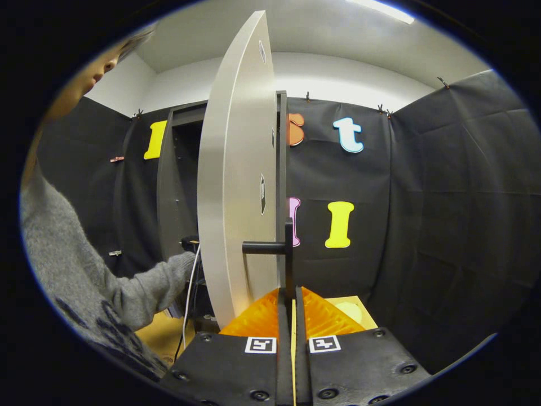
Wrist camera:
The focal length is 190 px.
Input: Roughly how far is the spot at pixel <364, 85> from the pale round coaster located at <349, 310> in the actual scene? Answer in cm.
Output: I get 165.2 cm.
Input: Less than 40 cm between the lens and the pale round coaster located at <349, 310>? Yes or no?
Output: no
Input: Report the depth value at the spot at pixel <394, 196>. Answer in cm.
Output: 91.1 cm from the camera.
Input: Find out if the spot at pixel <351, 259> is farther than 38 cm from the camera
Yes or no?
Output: yes
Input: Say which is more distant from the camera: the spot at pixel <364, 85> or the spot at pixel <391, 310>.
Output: It would be the spot at pixel <364, 85>.
